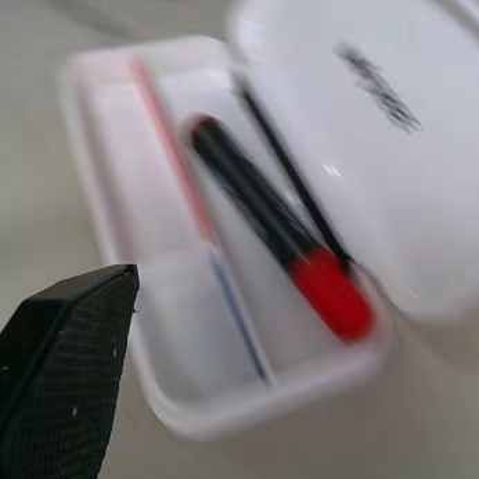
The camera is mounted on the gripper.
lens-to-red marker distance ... 20 centimetres
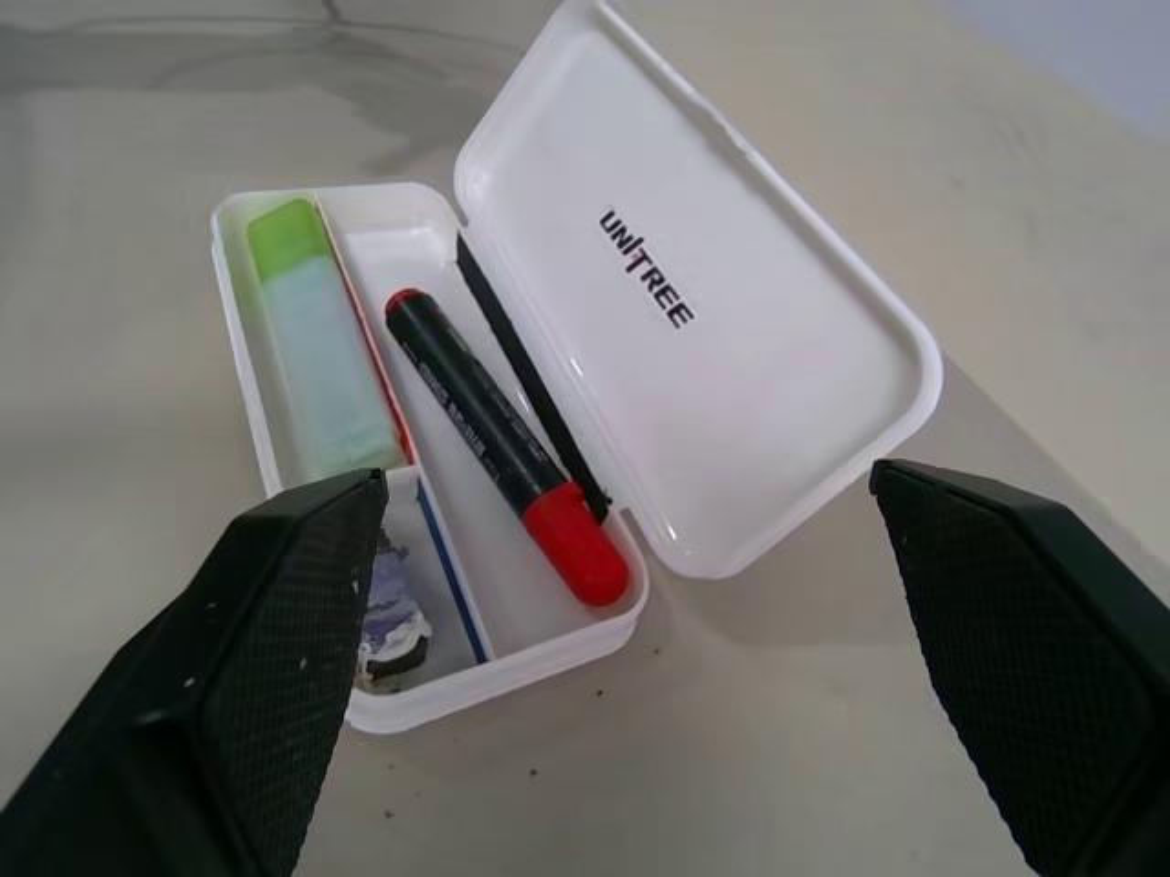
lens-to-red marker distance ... 19 centimetres
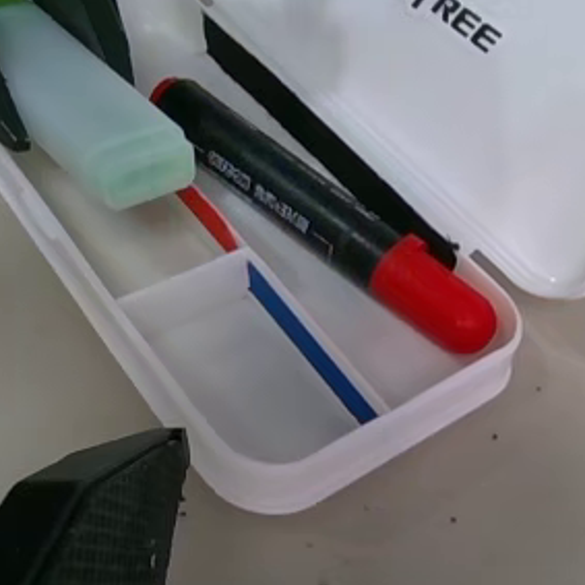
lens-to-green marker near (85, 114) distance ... 20 centimetres
